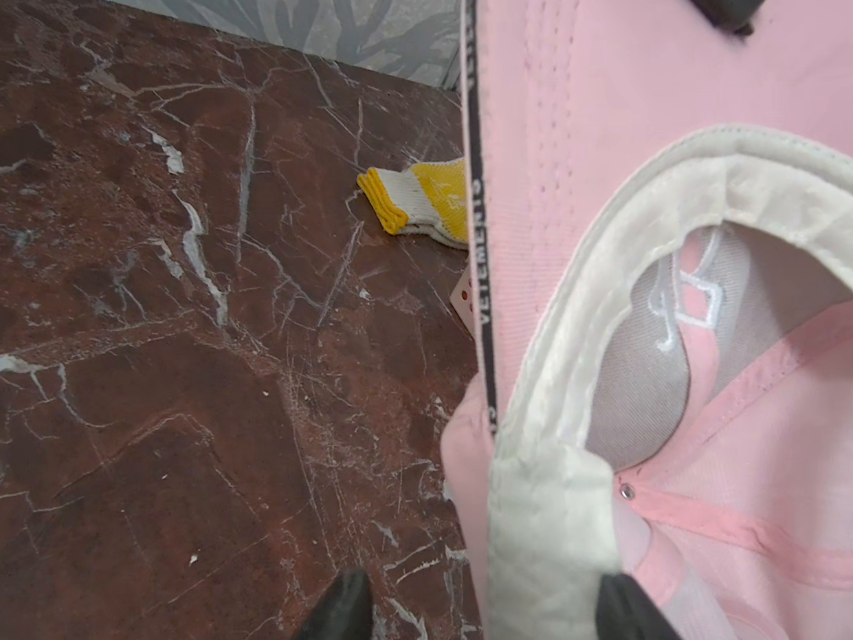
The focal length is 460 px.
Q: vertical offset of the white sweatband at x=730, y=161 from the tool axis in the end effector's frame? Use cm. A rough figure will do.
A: 7 up
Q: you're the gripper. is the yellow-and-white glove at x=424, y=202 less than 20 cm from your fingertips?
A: No
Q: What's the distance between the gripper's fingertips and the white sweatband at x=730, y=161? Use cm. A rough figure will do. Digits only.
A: 11
